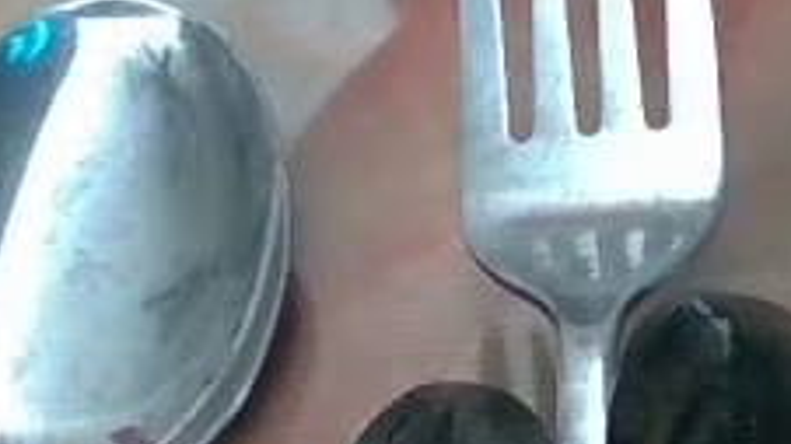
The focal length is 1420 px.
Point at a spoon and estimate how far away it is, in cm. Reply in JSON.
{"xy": [82, 260], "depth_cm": 12.5}
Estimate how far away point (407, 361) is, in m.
0.137
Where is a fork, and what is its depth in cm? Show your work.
Location: (582, 218)
Endpoints: (478, 259), (688, 256)
Apparent span = √((688 − 478)² + (259 − 256)²) = 210 px
Physical span ≈ 1.9 cm
Depth = focal length × physical span ÷ apparent span = 1420 × 1.9 ÷ 210 = 12.8 cm
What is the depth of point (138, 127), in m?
0.130
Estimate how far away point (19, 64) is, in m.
0.134
